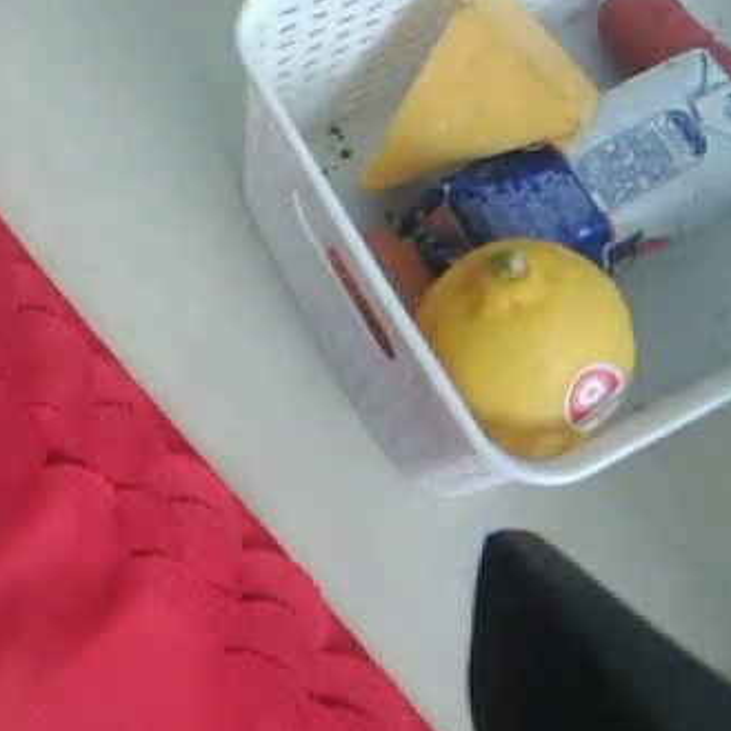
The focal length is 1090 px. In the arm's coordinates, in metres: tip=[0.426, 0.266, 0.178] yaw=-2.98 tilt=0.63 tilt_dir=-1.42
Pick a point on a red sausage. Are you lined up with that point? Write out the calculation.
Red sausage: pixel (647, 27)
Spot straight below the gripper: (186, 614)
Offset right in the image ≈ 0.148 m
Offset up in the image ≈ 0.188 m
Image right, in the arm's axes = (cos(yaw), sin(yaw)) = (cos(-2.98), sin(-2.98)) = (-0.987, -0.161)
Image up, in the arm's axes = (-sin(yaw), cos(yaw)) = (0.161, -0.987)
Move = offset right × image right + offset up × image up = 0.148 × (-0.987, -0.161) + 0.188 × (0.161, -0.987) = (-0.116, -0.209) m
Target = tip + move = (0.426, 0.266) + (-0.116, -0.209) = (0.310, 0.057) m
Length of the move = √((-0.116)² + (-0.209)²) = 0.239 m
Lined up (within 0.02 m)? 0.239 ≥ 0.02, so no
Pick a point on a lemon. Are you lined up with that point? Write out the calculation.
Lemon: pixel (525, 321)
Spot straight below the gripper: (186, 614)
Offset right in the image ≈ 0.076 m
Offset up in the image ≈ 0.066 m
Image right, in the arm's axes = (cos(yaw), sin(yaw)) = (cos(-2.98), sin(-2.98)) = (-0.987, -0.161)
Image up, in the arm's axes = (-sin(yaw), cos(yaw)) = (0.161, -0.987)
Move = offset right × image right + offset up × image up = 0.076 × (-0.987, -0.161) + 0.066 × (0.161, -0.987) = (-0.064, -0.077) m
Target = tip + move = (0.426, 0.266) + (-0.064, -0.077) = (0.362, 0.189) m
Length of the move = √((-0.064)² + (-0.077)²) = 0.100 m
Lined up (within 0.02 m)? 0.100 ≥ 0.02, so no
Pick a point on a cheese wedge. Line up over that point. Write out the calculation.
Cheese wedge: pixel (496, 92)
Spot straight below the gripper: (186, 614)
Offset right in the image ≈ 0.085 m
Offset up in the image ≈ 0.144 m
Image right, in the arm's axes = (cos(yaw), sin(yaw)) = (cos(-2.98), sin(-2.98)) = (-0.987, -0.161)
Image up, in the arm's axes = (-sin(yaw), cos(yaw)) = (0.161, -0.987)
Move = offset right × image right + offset up × image up = 0.085 × (-0.987, -0.161) + 0.144 × (0.161, -0.987) = (-0.061, -0.156) m
Target = tip + move = (0.426, 0.266) + (-0.061, -0.156) = (0.365, 0.110) m
Length of the move = √((-0.061)² + (-0.156)²) = 0.168 m
Lined up before moving (within 0.02 m)? 0.168 ≥ 0.02, so no
